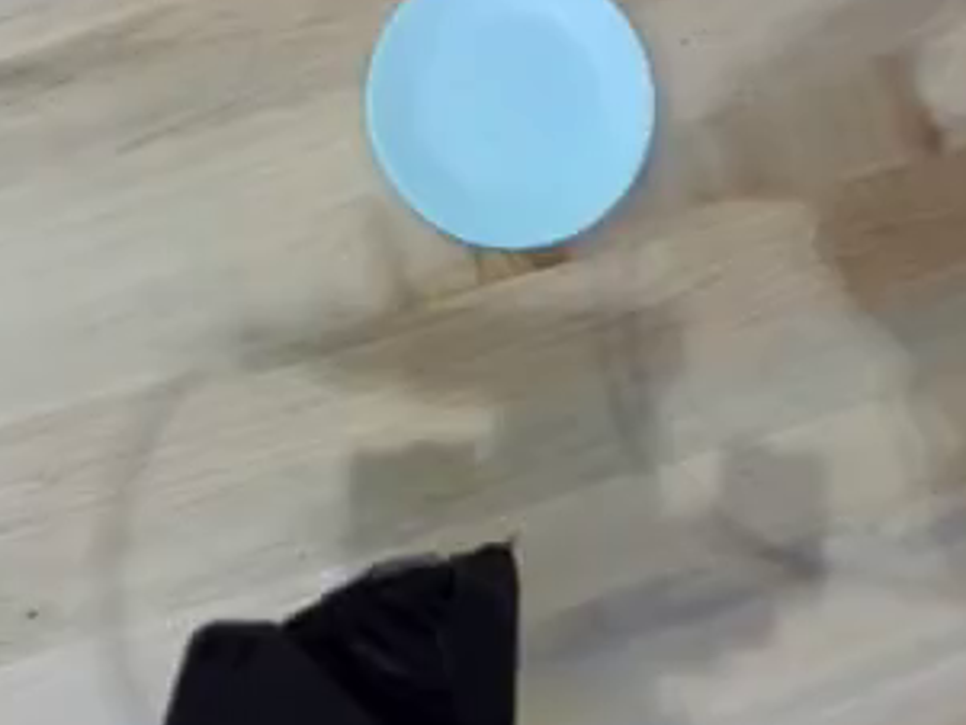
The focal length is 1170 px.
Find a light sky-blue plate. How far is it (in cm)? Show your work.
Location: (508, 62)
Edges: (367, 104), (653, 104)
Span in pixels = 653 - 367 = 286 px
Actual span ≈ 11.4 cm
Depth = focal length * actual span / span in pixels = 1170 * 11.4 / 286 = 46.6 cm
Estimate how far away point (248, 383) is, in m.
0.472
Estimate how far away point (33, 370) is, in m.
0.466
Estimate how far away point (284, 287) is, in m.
0.471
